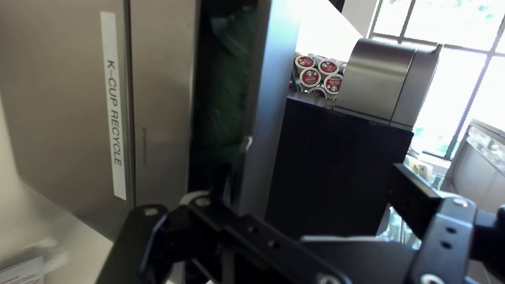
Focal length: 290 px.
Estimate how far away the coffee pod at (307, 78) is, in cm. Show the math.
Real size: about 4.9 cm
Opposite edges: (300, 82), (319, 73)
Size in the image = sqrt((319 - 300)^2 + (82 - 73)^2) = 21 px
Depth = focal length * real size / size in the image = 290 * 4.9 / 21 = 67.7 cm
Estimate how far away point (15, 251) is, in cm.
30.0
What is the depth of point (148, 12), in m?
0.142
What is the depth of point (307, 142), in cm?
43.9
